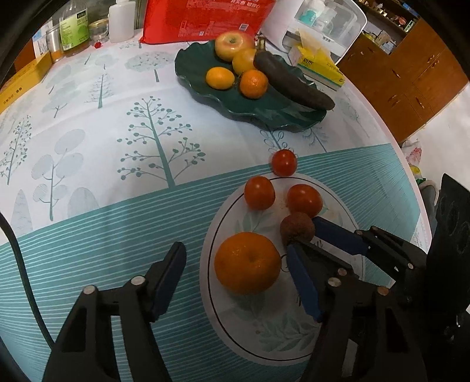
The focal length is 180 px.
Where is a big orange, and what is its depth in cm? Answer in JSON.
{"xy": [247, 263], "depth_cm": 10.8}
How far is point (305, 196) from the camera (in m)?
0.15
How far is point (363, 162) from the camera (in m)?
0.26
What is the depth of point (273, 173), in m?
0.18
